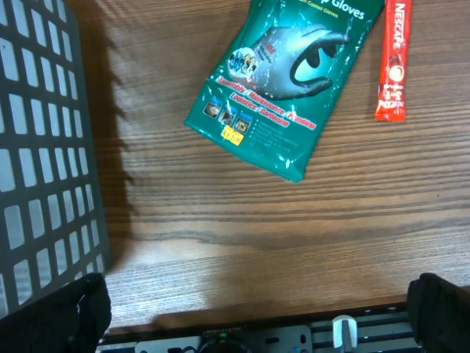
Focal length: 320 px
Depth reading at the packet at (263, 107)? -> 335 millimetres
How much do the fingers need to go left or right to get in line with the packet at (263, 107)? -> 1 millimetre to the right
